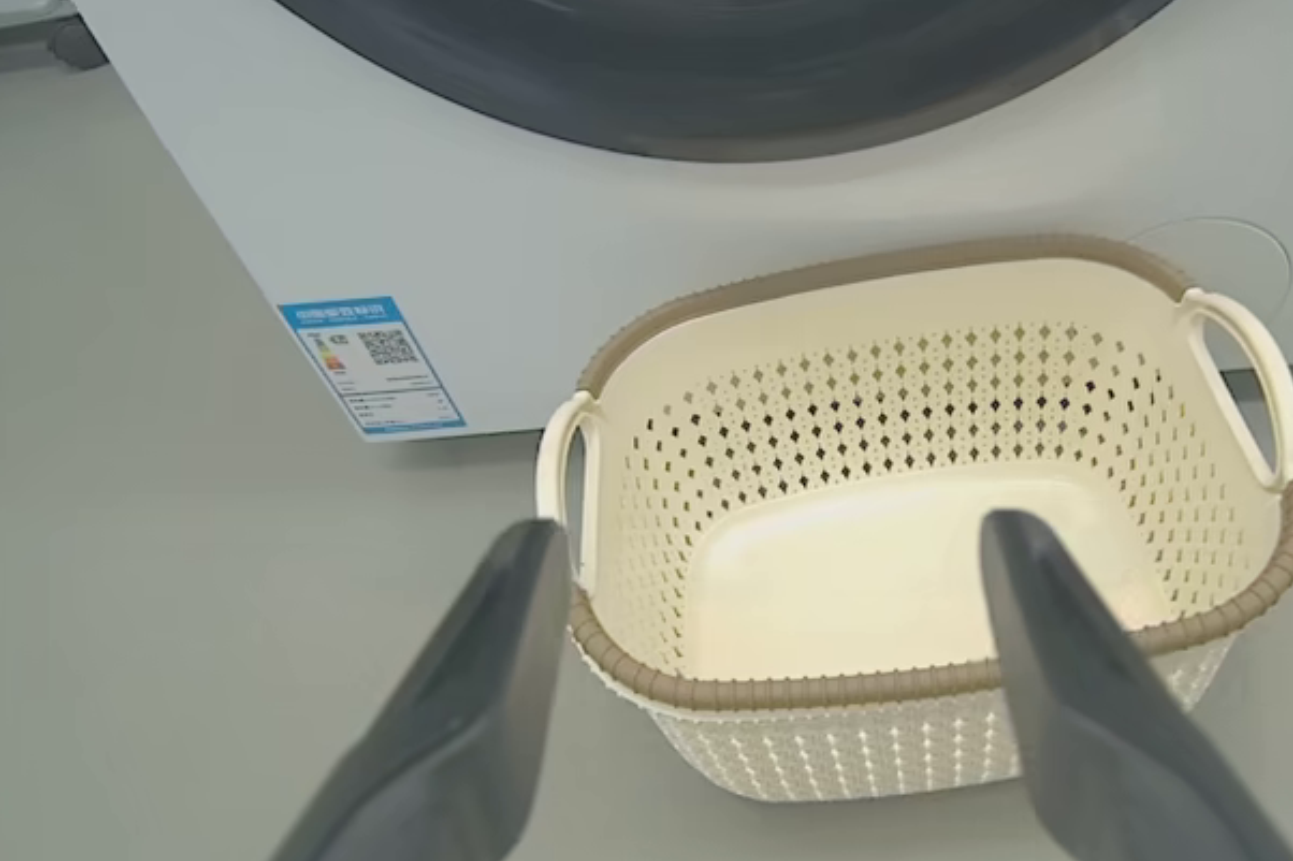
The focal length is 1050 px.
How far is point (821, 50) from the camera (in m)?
0.391
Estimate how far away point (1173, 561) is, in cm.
49.7
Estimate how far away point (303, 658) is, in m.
0.564
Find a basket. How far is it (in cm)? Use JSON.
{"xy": [840, 404], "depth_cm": 54.1}
